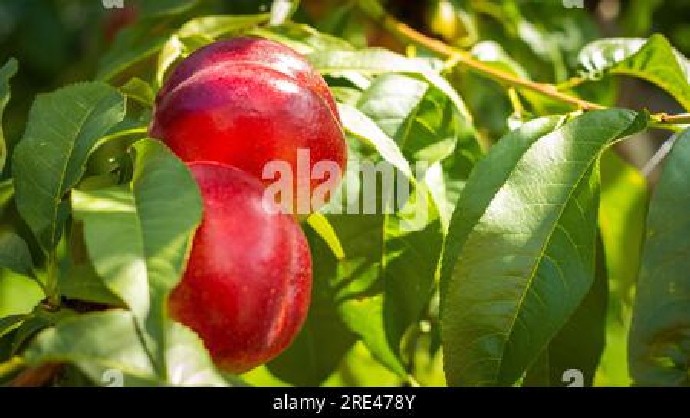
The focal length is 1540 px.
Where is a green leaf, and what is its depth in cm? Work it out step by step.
Pixel: (523, 247)
Edge pixels: (465, 385), (591, 112)
Span in pixels = sqrt((591 - 465)**2 + (385 - 112)**2) = 301 px
Physical span ~ 9.7 cm
Depth = focal length * physical span / span in pixels = 1540 * 9.7 / 301 = 49.6 cm
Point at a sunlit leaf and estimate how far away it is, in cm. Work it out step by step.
Pixel: (60, 152)
Edge pixels: (28, 224), (91, 83)
Span in pixels = sqrt((91 - 28)**2 + (224 - 83)**2) = 154 px
Physical span ~ 5.0 cm
Depth = focal length * physical span / span in pixels = 1540 * 5.0 / 154 = 50.0 cm
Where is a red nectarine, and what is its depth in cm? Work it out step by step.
Pixel: (243, 273)
Edge pixels: (232, 167), (250, 368)
Span in pixels = sqrt((250 - 232)**2 + (368 - 167)**2) = 202 px
Physical span ~ 5.9 cm
Depth = focal length * physical span / span in pixels = 1540 * 5.9 / 202 = 45.0 cm
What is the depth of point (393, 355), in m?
0.565
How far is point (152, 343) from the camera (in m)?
0.411
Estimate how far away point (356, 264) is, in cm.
57.4
